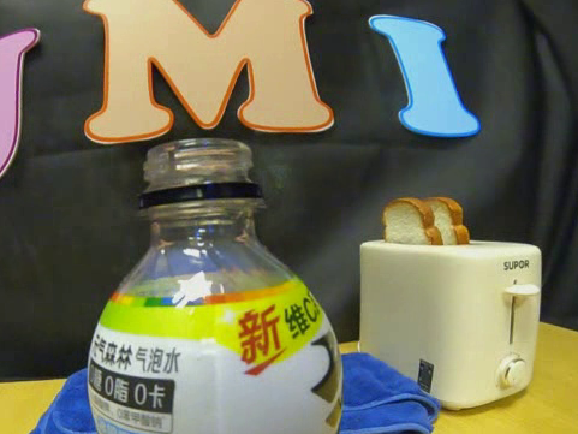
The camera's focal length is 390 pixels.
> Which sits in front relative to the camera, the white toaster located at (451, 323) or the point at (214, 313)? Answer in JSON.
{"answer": "point at (214, 313)"}
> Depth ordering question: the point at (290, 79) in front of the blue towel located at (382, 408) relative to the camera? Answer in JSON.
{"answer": false}
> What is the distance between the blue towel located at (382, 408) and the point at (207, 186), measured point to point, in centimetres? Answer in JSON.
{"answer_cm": 32.2}
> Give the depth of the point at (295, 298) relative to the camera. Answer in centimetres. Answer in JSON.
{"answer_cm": 9.1}
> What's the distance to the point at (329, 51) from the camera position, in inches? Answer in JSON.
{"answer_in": 27.5}
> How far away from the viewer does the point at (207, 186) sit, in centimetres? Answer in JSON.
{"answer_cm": 9.2}
